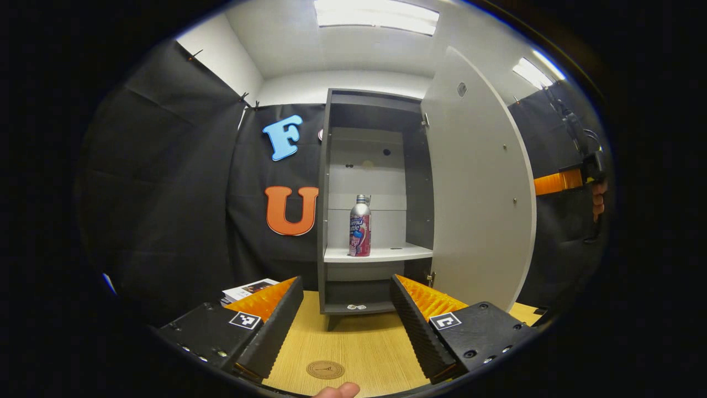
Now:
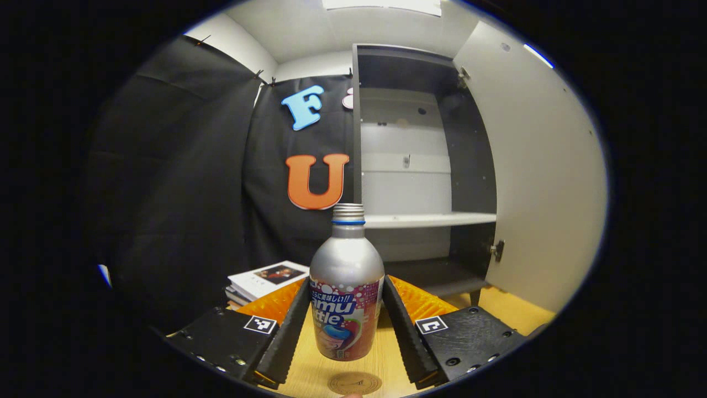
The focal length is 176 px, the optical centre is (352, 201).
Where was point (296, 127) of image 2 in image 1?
[275, 158]
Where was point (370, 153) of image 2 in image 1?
[335, 193]
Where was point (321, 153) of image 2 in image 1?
[296, 185]
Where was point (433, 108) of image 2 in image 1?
[398, 148]
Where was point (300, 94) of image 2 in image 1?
[280, 123]
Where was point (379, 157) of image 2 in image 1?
[343, 197]
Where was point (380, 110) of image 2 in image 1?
[348, 152]
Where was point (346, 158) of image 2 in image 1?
[318, 191]
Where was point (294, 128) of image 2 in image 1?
[273, 158]
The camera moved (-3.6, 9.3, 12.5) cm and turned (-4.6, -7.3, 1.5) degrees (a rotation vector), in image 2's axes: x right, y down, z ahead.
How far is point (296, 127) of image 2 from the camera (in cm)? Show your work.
Match in image 1: (275, 158)
Lens distortion: too large to triangulate
Estimated depth ≈ 82.2 cm
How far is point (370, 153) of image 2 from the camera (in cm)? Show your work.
Match in image 1: (335, 193)
Lens distortion: too large to triangulate
Estimated depth ≈ 58.6 cm
